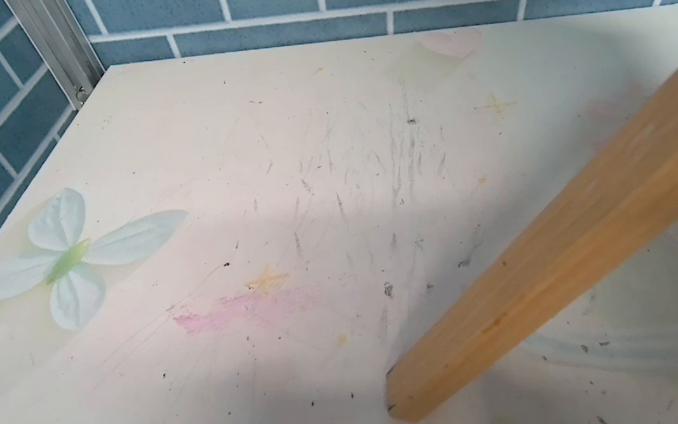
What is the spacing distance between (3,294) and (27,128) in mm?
194

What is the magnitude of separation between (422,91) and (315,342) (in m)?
0.201

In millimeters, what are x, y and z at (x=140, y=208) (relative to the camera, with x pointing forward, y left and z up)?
(280, 125, 2)

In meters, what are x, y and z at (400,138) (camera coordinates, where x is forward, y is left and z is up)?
(0.284, -0.042, 0.044)

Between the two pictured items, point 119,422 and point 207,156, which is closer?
point 119,422

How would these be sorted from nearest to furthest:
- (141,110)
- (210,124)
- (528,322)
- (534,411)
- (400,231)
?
(528,322) < (534,411) < (400,231) < (210,124) < (141,110)

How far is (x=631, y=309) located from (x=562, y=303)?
0.344 ft

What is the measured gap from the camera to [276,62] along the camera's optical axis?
15.06 inches

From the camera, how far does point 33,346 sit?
0.222m

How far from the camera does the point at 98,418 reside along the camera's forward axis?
19.0cm

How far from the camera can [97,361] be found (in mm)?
209

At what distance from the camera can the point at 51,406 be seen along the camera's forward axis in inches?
7.78

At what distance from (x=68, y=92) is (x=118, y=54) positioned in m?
0.056

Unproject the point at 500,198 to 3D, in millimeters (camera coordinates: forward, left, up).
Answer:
(235, -91, 6)

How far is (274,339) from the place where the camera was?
0.199 meters

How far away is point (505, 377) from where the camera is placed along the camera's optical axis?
0.169 meters

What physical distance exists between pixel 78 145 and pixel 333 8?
238mm

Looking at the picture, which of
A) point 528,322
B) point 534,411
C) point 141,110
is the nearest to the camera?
point 528,322

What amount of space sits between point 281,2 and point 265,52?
4.5cm

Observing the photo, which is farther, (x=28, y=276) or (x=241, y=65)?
(x=241, y=65)

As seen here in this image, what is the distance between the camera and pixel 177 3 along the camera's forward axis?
40.4 centimetres

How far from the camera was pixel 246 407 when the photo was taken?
0.180 metres

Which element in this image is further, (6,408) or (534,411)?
(6,408)
